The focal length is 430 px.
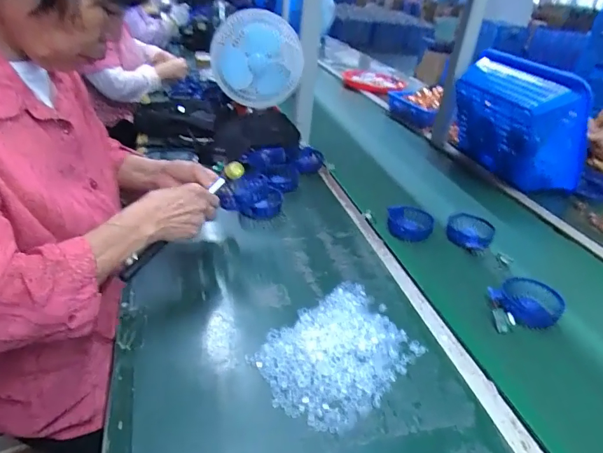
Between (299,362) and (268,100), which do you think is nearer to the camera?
(299,362)

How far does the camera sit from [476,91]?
1.094 m

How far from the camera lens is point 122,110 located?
4.481ft

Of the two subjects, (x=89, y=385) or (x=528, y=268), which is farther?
(x=528, y=268)

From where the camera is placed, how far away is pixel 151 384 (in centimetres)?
52.3

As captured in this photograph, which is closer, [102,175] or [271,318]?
[271,318]

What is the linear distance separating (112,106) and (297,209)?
33.35 inches

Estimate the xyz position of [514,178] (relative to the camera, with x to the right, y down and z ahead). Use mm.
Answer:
(489, -110, 981)

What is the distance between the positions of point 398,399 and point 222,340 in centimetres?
23.2

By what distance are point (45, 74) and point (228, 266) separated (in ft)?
1.286

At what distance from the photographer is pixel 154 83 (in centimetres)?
134.6

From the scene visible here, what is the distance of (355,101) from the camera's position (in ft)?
5.274

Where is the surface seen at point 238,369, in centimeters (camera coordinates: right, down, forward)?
(-7.7, 17.6, 52.8)

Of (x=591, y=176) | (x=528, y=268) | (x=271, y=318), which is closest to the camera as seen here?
(x=271, y=318)

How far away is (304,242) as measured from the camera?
2.512 ft

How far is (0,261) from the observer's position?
1.460 feet

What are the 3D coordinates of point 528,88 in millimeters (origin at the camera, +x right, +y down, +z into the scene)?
(503, -307, 950)

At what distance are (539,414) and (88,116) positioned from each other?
2.716ft

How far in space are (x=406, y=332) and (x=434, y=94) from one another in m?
1.052

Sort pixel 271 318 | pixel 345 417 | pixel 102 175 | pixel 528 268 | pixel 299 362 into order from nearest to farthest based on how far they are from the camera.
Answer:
pixel 345 417 < pixel 299 362 < pixel 271 318 < pixel 102 175 < pixel 528 268

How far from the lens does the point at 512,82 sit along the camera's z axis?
98.1 cm

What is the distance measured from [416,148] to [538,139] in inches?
17.76

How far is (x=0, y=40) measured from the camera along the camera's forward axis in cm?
50.1
